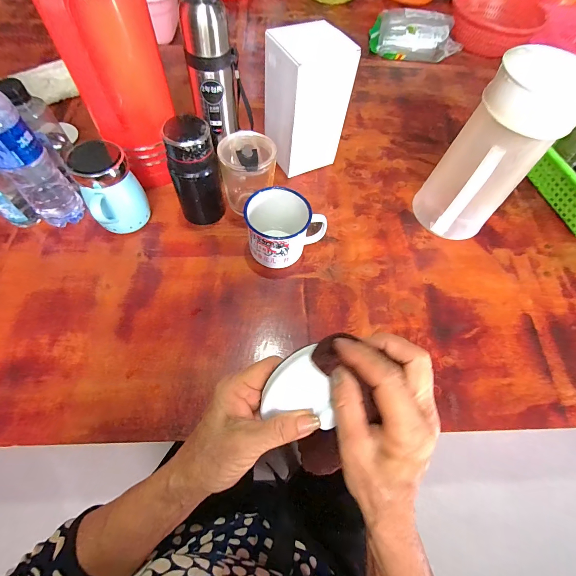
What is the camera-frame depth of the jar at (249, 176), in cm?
50.0
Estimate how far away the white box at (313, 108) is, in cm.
53.7
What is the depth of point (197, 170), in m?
0.441
